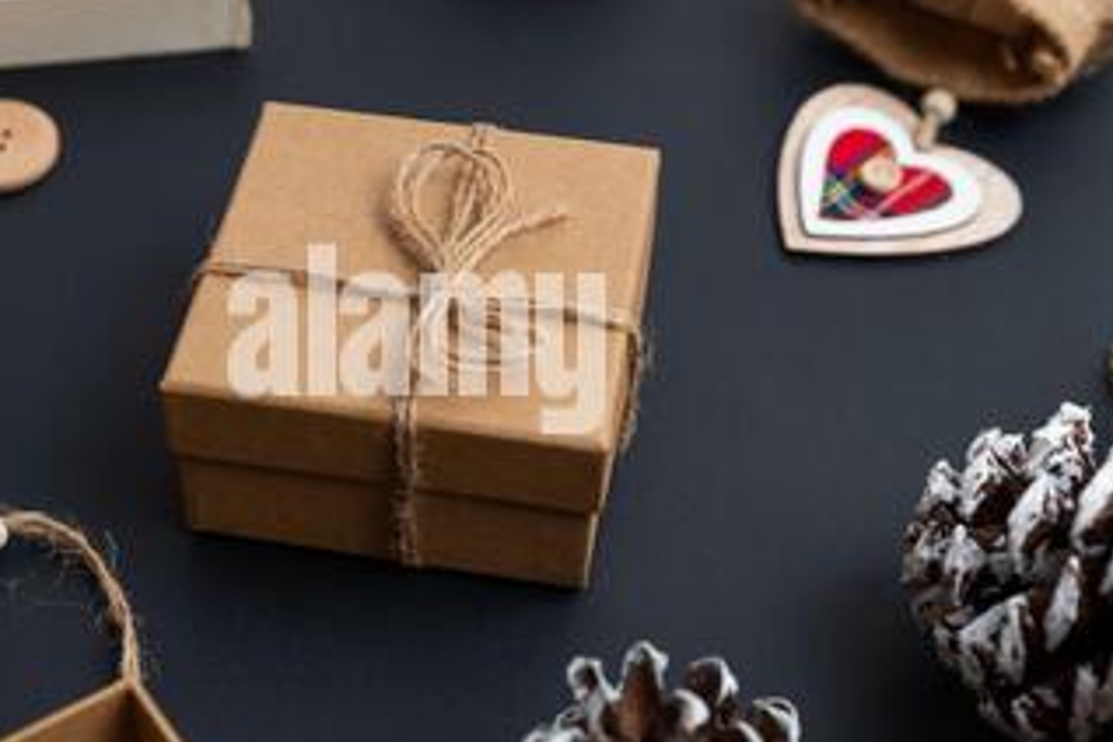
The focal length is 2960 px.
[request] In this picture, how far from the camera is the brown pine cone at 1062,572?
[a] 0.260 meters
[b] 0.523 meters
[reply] b
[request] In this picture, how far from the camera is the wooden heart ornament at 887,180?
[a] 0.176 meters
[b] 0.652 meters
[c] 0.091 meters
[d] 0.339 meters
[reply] b
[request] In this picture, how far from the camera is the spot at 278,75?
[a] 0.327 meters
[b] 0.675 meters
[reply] b
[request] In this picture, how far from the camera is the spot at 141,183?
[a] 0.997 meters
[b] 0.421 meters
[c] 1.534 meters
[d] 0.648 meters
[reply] d
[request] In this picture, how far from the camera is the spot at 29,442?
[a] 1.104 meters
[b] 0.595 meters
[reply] b
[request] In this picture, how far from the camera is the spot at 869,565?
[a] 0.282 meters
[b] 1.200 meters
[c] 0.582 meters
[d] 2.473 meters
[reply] c
